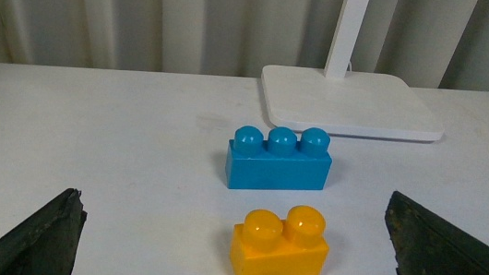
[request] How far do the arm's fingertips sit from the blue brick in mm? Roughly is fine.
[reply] About 257 millimetres.
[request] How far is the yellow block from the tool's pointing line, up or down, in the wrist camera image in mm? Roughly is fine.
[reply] Down 133 millimetres.
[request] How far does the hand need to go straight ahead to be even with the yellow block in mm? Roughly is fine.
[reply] About 103 millimetres.
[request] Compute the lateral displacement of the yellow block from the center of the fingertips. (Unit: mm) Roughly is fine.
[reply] Right 45 millimetres.
